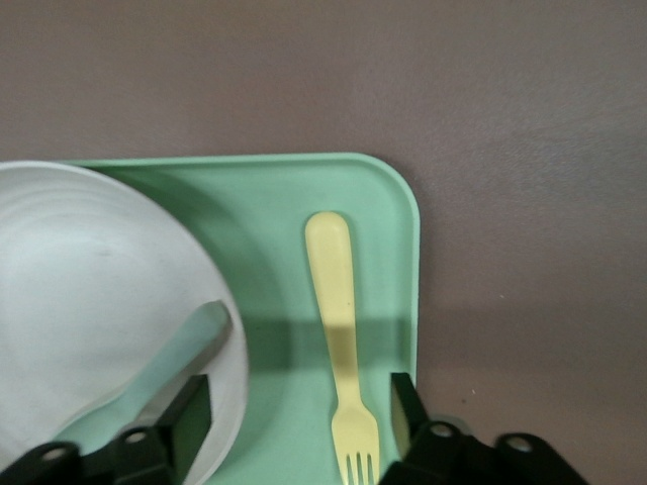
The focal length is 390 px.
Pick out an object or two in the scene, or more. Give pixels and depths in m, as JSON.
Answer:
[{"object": "pale-yellow fork", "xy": [343, 334], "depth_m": 0.205}]

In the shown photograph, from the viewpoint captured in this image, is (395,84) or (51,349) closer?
(395,84)

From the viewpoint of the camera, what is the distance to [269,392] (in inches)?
8.69

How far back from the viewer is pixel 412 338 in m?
0.201

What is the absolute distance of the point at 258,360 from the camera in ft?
0.715

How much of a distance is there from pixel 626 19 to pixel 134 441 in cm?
25.2

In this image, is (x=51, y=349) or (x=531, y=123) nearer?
(x=531, y=123)

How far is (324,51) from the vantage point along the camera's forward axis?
0.188 metres

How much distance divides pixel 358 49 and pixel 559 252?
0.463 ft

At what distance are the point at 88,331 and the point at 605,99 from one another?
0.294 m

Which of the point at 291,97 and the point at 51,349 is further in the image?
the point at 51,349

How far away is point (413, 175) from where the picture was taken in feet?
0.640

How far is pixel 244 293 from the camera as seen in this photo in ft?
0.694

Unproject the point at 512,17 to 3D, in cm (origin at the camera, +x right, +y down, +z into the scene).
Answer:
(8.5, -10.4, 17.8)

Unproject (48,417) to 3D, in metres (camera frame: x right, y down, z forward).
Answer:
(-0.167, 0.104, 0.233)

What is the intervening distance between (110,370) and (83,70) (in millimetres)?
166

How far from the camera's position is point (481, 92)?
7.28 inches

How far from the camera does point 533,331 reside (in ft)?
0.667
